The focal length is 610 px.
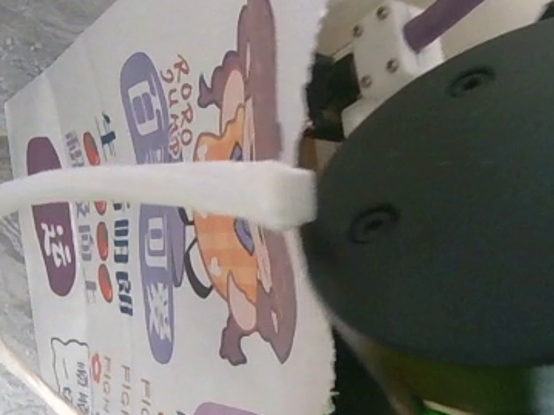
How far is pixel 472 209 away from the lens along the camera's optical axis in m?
0.063

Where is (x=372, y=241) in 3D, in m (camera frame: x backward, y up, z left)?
(-0.068, -0.004, -0.011)

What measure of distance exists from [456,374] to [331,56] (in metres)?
0.131

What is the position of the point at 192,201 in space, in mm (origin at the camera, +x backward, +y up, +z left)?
(-77, 1, 11)

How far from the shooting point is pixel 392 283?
0.201 ft

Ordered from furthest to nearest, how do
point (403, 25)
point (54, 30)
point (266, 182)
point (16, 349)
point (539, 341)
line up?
1. point (54, 30)
2. point (16, 349)
3. point (403, 25)
4. point (266, 182)
5. point (539, 341)

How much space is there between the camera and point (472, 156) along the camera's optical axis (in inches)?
2.70

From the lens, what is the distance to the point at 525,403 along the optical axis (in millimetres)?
50

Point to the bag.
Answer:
[148, 253]

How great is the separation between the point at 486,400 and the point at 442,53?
0.120 metres

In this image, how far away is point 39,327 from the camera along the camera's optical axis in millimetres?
292

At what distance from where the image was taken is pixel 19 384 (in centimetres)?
29.5

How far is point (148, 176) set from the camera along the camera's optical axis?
82 mm

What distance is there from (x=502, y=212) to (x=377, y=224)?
0.58 inches

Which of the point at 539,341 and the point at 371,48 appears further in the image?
the point at 371,48

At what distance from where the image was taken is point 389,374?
0.060 m

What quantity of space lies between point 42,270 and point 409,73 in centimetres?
20.1

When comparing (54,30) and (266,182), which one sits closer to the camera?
(266,182)
